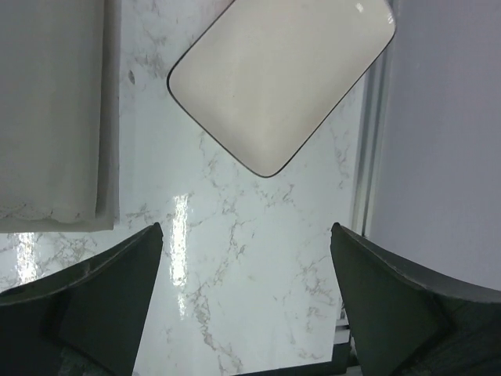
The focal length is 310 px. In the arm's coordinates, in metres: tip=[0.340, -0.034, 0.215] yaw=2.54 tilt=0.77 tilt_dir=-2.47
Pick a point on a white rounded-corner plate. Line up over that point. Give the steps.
White rounded-corner plate: at (275, 63)
Going straight down, the gripper lands at: (197, 183)
Gap right in the image ≈ 0.093 m
Gap up in the image ≈ 0.137 m
Image right, in the arm's axes = (cos(yaw), sin(yaw)) = (cos(2.54), sin(2.54)) = (-0.824, 0.566)
Image up, in the arm's axes = (-sin(yaw), cos(yaw)) = (-0.566, -0.824)
Move = gap right · image right + gap up · image up = 0.093 · (-0.824, 0.566) + 0.137 · (-0.566, -0.824) = (-0.154, -0.060) m
Target = tip + move = (0.340, -0.034) + (-0.154, -0.060) = (0.186, -0.094) m
Distance to move = √((-0.154)² + (-0.060)²) = 0.165 m
Already lined up (within 0.02 m)? 0.165 ≥ 0.02, so no
